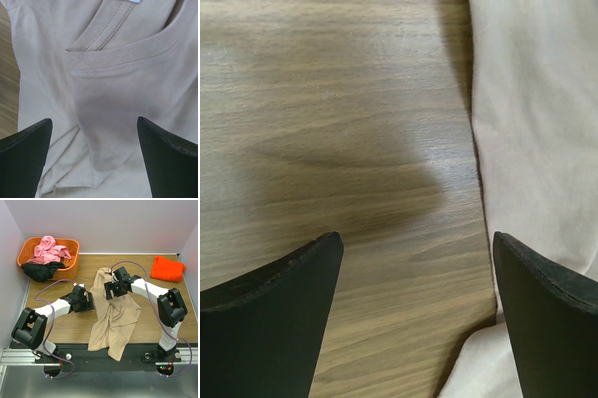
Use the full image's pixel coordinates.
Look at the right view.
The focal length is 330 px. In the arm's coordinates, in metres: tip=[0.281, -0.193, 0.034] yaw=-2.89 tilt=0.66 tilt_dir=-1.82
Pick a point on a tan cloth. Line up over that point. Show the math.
Tan cloth: at (560, 141)
Going straight down, the gripper lands at: (404, 223)
Offset right in the image ≈ 0.093 m
Offset up in the image ≈ 0.037 m
Image right, in the arm's axes = (cos(yaw), sin(yaw)) = (cos(-2.89), sin(-2.89)) = (-0.969, -0.249)
Image up, in the arm's axes = (-sin(yaw), cos(yaw)) = (0.249, -0.969)
Move = offset right × image right + offset up × image up = 0.093 × (-0.969, -0.249) + 0.037 × (0.249, -0.969) = (-0.081, -0.059) m
Goal = tip + move = (0.281, -0.193) + (-0.081, -0.059) = (0.200, -0.252) m
Distance to move = √((-0.081)² + (-0.059)²) = 0.100 m
Lined up before the move (within 0.02 m)? 0.100 ≥ 0.02, so no
